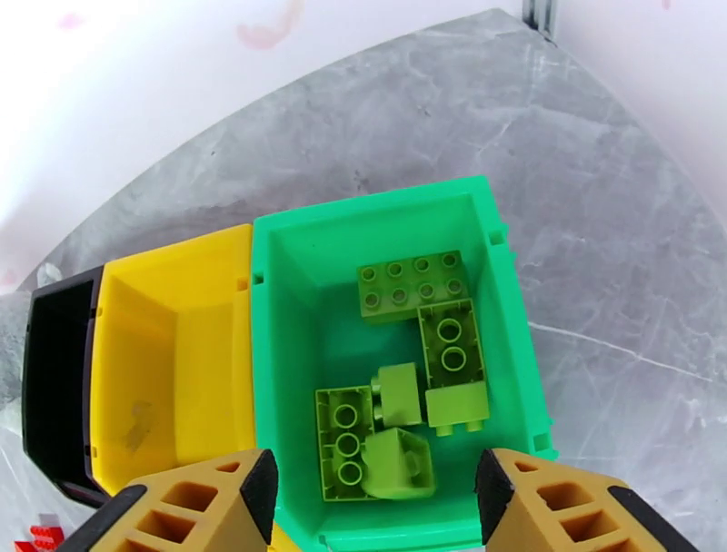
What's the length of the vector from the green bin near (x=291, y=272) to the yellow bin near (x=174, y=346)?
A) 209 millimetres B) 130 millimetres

B

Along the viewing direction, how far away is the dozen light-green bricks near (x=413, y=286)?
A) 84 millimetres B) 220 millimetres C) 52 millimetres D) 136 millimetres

B

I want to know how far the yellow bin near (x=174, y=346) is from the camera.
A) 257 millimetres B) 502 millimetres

A

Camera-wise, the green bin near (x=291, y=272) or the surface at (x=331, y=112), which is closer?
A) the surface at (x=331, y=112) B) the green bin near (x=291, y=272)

B

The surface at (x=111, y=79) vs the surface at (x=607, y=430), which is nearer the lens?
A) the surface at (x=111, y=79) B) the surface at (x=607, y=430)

B

